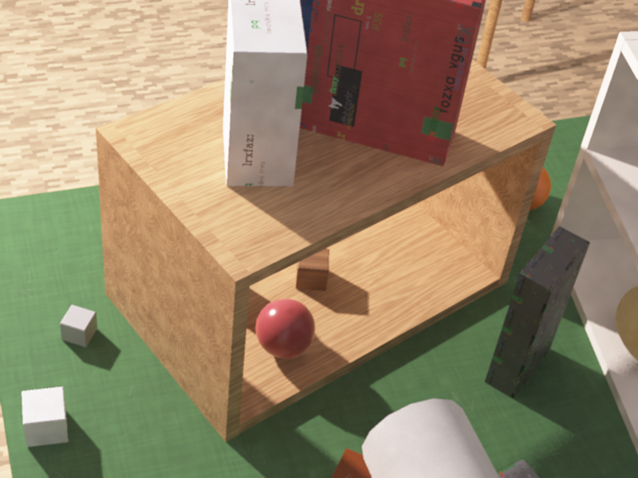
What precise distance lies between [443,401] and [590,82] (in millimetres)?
2622

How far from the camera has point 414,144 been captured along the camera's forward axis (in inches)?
46.39

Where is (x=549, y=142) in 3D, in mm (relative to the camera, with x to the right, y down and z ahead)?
(253, -107, 1268)

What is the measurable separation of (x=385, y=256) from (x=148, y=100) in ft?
5.42

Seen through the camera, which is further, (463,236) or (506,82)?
(506,82)

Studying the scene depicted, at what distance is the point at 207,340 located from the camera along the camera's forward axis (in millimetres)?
1161

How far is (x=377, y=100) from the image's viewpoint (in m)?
1.15

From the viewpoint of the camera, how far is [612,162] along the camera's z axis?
1.35 m

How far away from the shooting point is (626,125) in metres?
1.34

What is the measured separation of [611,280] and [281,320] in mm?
446

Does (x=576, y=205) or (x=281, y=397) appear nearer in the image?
(x=281, y=397)

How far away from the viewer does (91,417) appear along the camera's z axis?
1240 mm

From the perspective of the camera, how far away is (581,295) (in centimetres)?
141.4

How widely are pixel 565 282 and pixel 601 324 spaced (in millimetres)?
185

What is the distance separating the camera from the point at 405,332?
1.34m

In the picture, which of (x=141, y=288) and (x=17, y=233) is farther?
(x=17, y=233)

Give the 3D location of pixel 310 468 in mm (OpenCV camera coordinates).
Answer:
(-9, 244, 1221)
